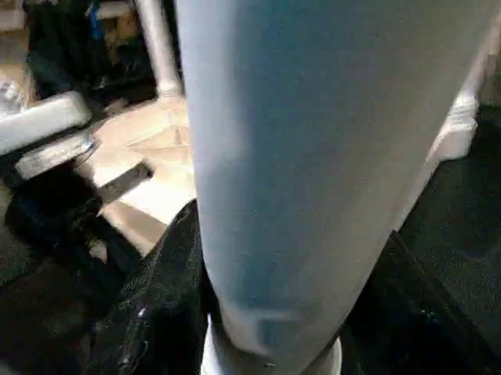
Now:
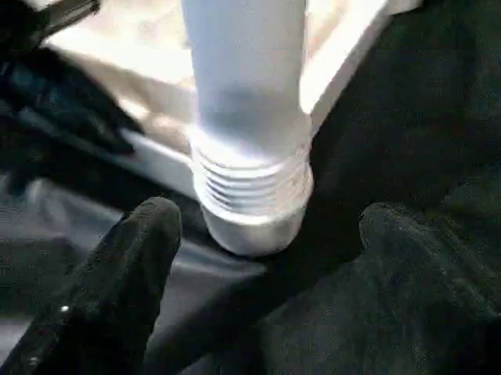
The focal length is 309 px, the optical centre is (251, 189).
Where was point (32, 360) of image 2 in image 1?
on the gripper
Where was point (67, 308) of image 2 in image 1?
on the gripper
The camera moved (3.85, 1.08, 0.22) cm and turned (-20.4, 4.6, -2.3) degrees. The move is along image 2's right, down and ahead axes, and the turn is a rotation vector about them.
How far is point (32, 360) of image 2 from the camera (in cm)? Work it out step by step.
In image 1: it moves with the camera, so can't triangulate
Estimated depth ≈ 5.0 cm
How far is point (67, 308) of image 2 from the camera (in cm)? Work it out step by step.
In image 1: it moves with the camera, so can't triangulate
Estimated depth ≈ 5.6 cm
